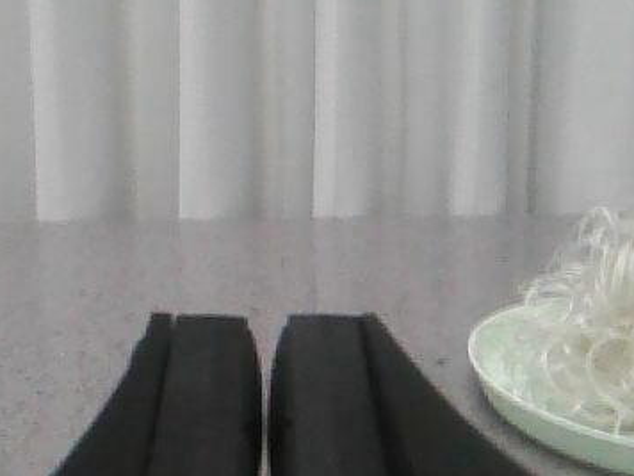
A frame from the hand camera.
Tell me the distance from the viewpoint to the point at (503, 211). roughly 83.4 cm
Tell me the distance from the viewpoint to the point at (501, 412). roughly 41.7 cm
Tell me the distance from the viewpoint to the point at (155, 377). roughly 9.9 cm
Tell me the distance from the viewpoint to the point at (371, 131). roughly 80.9 cm
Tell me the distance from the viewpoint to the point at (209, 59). roughly 77.3 cm
